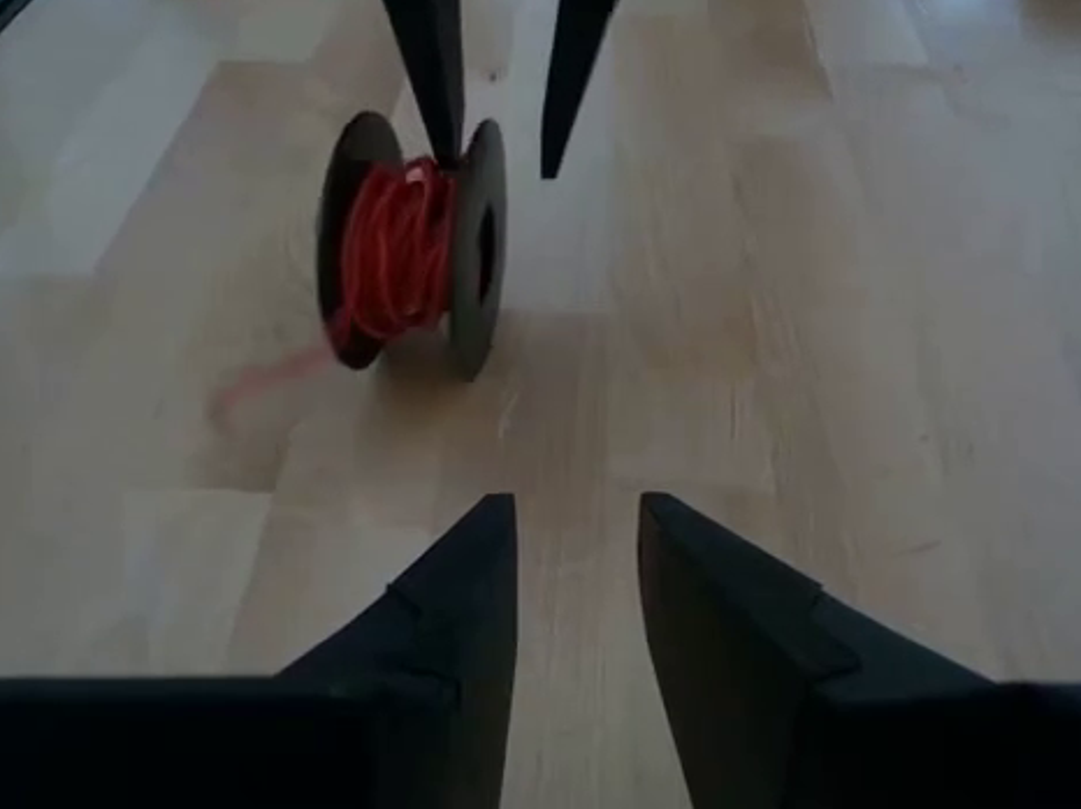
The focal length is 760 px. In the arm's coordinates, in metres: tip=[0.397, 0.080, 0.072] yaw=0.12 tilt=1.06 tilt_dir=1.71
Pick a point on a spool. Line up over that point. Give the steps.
Spool: pixel (367, 147)
Going straight down, the gripper lands at: (568, 692)
Gap right in the image ≈ -0.046 m
Gap up in the image ≈ 0.116 m
Image right, in the arm's axes = (cos(yaw), sin(yaw)) = (cos(0.12), sin(0.12)) = (0.993, 0.120)
Image up, in the arm's axes = (-sin(yaw), cos(yaw)) = (-0.120, 0.993)
Move = gap right × image right + gap up × image up = -0.046 × (0.993, 0.120) + 0.116 × (-0.120, 0.993) = (-0.060, 0.110) m
New position = tip + move = (0.397, 0.080) + (-0.060, 0.110) = (0.337, 0.190) m
Distance to move = √((-0.060)² + 0.110²) = 0.125 m
Already lined up (within 0.02 m)? 0.125 ≥ 0.02, so no
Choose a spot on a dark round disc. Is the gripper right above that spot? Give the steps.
Dark round disc: pixel (481, 219)
Going straight down, the gripper lands at: (568, 692)
Gap right in the image ≈ -0.018 m
Gap up in the image ≈ 0.108 m
Image right, in the arm's axes = (cos(yaw), sin(yaw)) = (cos(0.12), sin(0.12)) = (0.993, 0.120)
Image up, in the arm's axes = (-sin(yaw), cos(yaw)) = (-0.120, 0.993)
Move = gap right × image right + gap up × image up = -0.018 × (0.993, 0.120) + 0.108 × (-0.120, 0.993) = (-0.031, 0.105) m
New position = tip + move = (0.397, 0.080) + (-0.031, 0.105) = (0.366, 0.185) m
Distance to move = √((-0.031)² + 0.105²) = 0.109 m
Lined up (within 0.02 m)? 0.109 ≥ 0.02, so no
